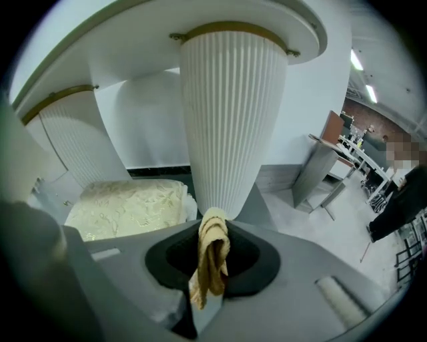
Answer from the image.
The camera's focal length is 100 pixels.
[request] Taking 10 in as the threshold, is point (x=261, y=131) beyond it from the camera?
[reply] no
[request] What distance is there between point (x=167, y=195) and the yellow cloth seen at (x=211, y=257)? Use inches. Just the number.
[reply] 5.6
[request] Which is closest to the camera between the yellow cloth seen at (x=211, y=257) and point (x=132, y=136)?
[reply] yellow cloth seen at (x=211, y=257)
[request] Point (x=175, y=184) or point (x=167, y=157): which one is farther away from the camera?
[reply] point (x=167, y=157)
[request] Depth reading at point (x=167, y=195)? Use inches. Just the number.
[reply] 7.5
